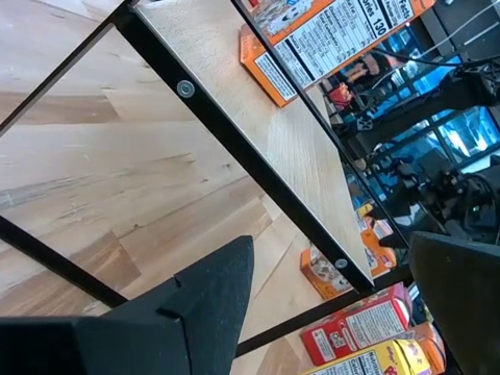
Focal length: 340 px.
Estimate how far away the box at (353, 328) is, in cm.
38.8
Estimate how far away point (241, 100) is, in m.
0.179
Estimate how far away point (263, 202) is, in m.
0.498
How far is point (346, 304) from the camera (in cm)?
22.9
